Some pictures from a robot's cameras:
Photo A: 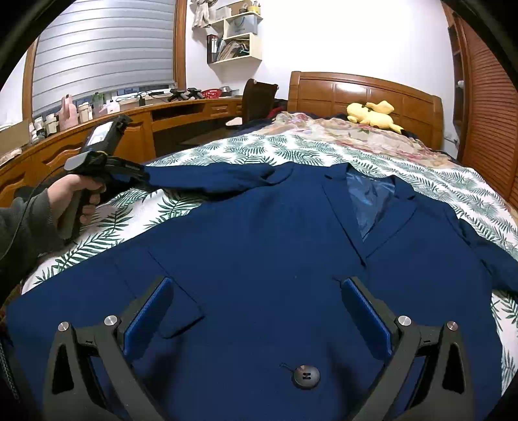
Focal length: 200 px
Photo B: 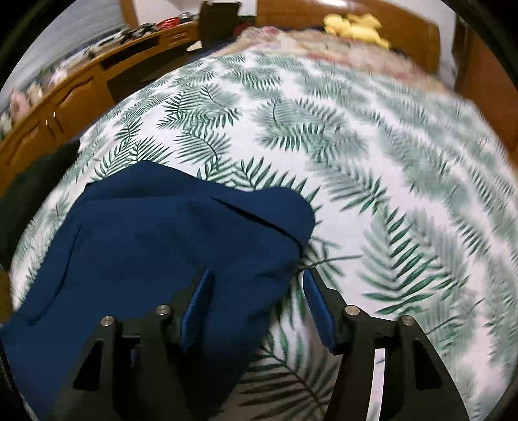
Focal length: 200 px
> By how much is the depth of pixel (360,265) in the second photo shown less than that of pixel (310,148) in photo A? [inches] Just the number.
22.5
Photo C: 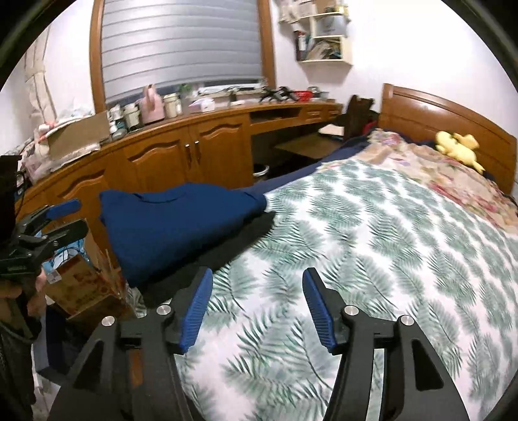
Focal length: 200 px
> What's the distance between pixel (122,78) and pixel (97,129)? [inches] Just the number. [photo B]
33.0
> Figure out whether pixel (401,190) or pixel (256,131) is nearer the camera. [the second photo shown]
pixel (401,190)
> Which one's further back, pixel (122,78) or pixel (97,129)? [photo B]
pixel (122,78)
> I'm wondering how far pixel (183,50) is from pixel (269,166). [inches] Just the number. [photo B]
66.0
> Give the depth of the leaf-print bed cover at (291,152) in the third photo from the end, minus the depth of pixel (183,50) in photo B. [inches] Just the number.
-18.4
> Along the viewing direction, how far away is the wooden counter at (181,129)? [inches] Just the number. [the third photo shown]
35.5
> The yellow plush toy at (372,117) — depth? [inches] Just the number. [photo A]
48.4
